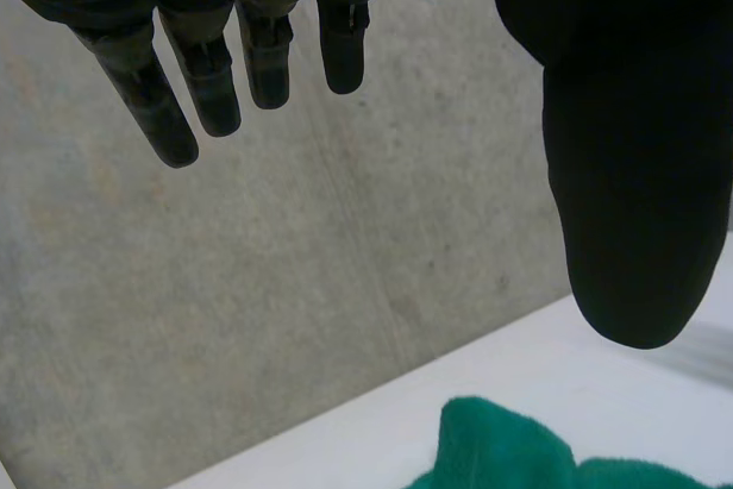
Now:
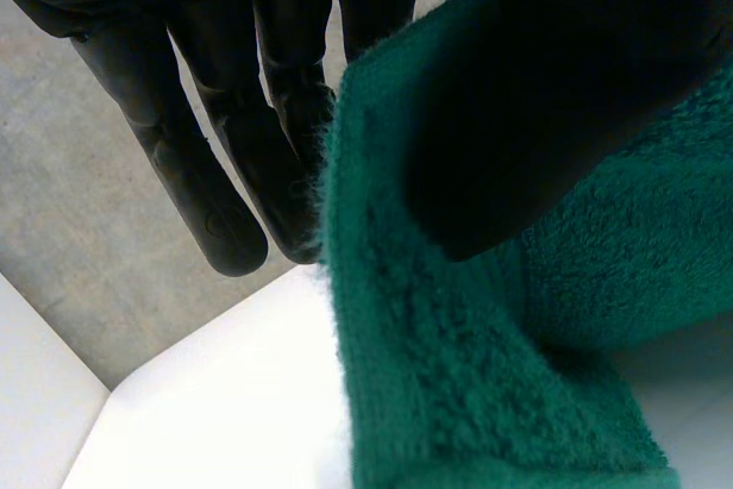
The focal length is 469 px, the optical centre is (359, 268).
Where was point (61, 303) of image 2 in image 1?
[27, 453]
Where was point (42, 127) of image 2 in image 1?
[58, 290]
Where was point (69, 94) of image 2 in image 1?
[91, 265]
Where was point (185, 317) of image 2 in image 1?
[146, 478]
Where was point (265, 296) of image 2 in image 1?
[230, 474]
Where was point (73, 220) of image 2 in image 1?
[62, 375]
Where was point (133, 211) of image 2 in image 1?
[122, 373]
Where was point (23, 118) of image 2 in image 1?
[43, 280]
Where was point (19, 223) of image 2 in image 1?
[10, 372]
